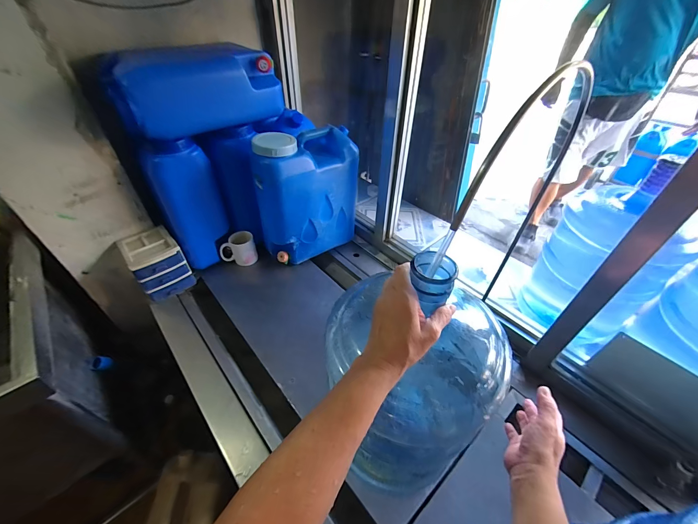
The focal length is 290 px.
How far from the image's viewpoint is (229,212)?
101.8 cm

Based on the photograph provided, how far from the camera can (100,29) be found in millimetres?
751

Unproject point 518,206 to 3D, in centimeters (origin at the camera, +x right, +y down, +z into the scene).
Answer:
(121.5, -39.5, 211.1)

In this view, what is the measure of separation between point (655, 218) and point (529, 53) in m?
1.613

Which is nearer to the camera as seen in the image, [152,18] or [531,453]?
[531,453]

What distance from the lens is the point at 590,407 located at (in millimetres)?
710

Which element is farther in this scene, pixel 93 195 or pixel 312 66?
pixel 312 66

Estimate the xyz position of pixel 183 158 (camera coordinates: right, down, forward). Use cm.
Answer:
(-45.8, -28.7, 81.6)

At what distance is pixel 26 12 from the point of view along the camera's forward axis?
595 mm

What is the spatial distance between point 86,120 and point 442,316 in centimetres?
94.7

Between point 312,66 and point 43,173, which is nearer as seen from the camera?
point 43,173

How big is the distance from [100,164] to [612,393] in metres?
1.449

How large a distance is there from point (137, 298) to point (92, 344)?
185mm

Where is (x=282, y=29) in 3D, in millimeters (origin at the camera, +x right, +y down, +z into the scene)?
(-238, -838, 1061)

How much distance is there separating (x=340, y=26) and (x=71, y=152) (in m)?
1.156

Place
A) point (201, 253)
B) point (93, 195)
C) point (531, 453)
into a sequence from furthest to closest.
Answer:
point (201, 253)
point (93, 195)
point (531, 453)

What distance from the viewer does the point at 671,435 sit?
2.020ft

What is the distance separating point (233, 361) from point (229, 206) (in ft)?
1.683

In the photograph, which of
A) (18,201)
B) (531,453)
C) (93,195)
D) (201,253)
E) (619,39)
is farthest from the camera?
(619,39)

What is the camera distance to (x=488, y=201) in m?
2.274

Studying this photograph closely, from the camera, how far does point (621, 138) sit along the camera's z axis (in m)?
1.560

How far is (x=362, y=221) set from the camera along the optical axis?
1.168m

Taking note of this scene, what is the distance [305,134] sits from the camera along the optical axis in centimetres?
89.8
